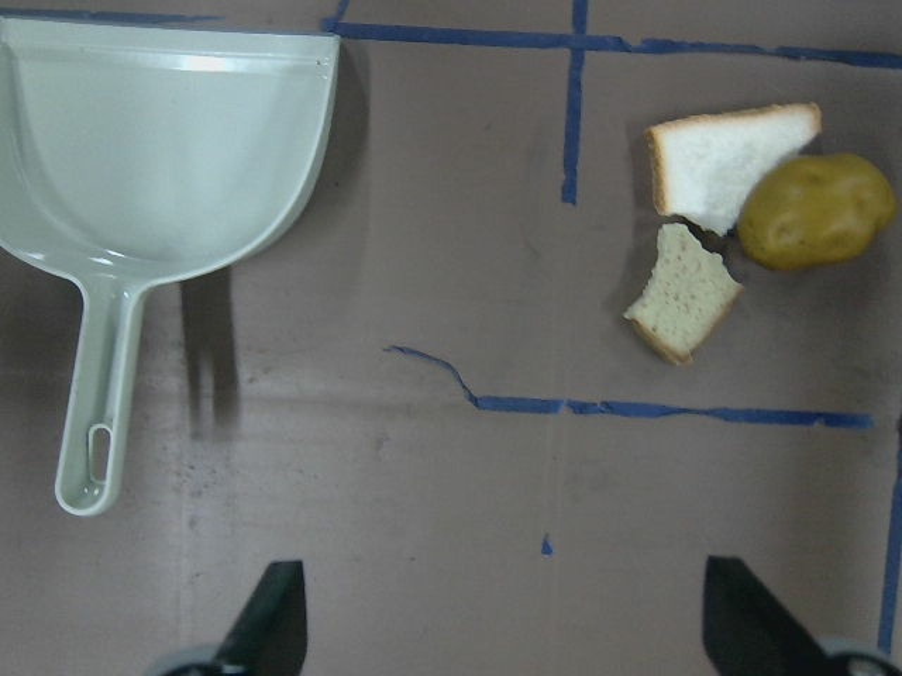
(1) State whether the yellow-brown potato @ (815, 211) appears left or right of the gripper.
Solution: right
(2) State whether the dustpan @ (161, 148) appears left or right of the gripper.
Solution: left
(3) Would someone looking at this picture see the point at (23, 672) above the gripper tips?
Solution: no
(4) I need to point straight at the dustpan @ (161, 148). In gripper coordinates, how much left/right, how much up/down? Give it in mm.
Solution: left by 204 mm, up by 151 mm
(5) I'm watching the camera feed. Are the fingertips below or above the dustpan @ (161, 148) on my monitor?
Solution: below
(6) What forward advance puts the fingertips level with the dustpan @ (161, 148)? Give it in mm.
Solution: around 286 mm
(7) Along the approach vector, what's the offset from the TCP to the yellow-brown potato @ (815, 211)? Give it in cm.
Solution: around 23.5 cm
